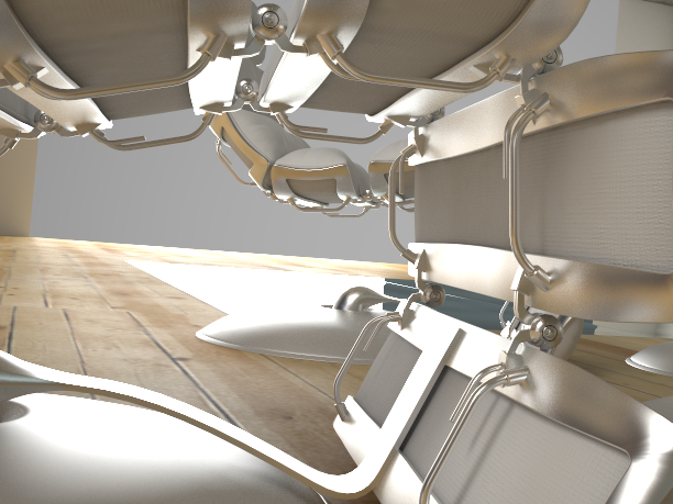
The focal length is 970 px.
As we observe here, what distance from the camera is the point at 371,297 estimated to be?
1.78 meters

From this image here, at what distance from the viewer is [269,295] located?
115 inches

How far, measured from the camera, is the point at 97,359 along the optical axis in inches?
54.6

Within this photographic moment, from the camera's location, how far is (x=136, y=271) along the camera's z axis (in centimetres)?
364

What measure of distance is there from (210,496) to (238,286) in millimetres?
2695

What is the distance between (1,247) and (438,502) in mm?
4544

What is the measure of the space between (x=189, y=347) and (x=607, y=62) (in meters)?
1.21

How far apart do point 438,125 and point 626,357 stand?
132 centimetres

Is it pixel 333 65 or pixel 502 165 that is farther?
pixel 502 165

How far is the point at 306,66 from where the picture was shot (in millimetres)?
608

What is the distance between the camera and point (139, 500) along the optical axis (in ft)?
1.81

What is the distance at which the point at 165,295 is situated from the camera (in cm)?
261

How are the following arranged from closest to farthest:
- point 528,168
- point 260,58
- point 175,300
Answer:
point 528,168 → point 260,58 → point 175,300

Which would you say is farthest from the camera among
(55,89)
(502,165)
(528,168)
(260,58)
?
(260,58)

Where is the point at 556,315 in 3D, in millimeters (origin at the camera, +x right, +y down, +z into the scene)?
(345, 100, 1510)

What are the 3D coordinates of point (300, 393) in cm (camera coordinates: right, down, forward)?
(-4, 18, 122)

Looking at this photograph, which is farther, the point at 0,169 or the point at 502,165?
the point at 0,169

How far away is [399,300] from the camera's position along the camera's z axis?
1784 millimetres

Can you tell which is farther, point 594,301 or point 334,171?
point 334,171

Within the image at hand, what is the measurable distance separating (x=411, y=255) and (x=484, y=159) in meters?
0.21

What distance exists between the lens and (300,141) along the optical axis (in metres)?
1.91

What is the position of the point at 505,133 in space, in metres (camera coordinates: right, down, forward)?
(0.10, -0.07, 0.55)

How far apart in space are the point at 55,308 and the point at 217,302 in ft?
1.76
